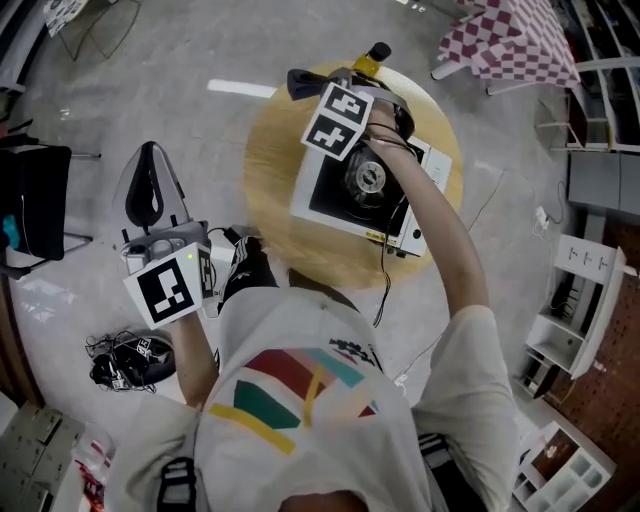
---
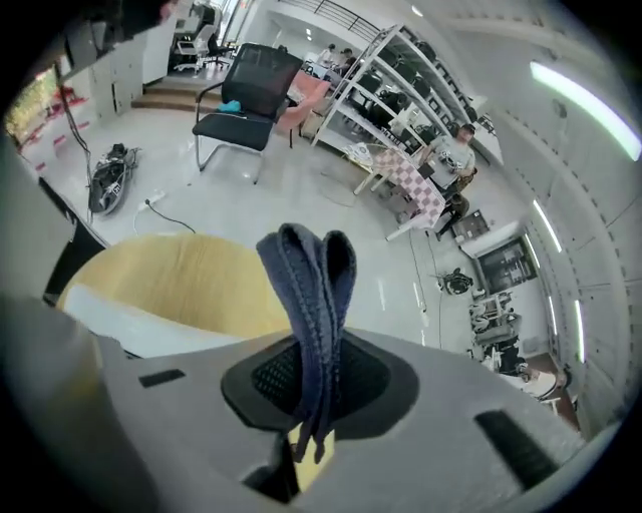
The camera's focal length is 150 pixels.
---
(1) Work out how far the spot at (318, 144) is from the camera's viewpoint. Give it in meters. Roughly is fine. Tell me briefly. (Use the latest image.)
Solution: Approximately 2.0 meters.
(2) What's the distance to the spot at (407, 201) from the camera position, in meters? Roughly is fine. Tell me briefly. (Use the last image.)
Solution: It's about 2.8 meters away.
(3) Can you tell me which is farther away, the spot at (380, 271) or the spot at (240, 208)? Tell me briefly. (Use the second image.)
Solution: The more distant is the spot at (380, 271).
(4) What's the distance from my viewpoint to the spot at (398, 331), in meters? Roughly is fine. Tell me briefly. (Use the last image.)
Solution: 1.3 meters or so.
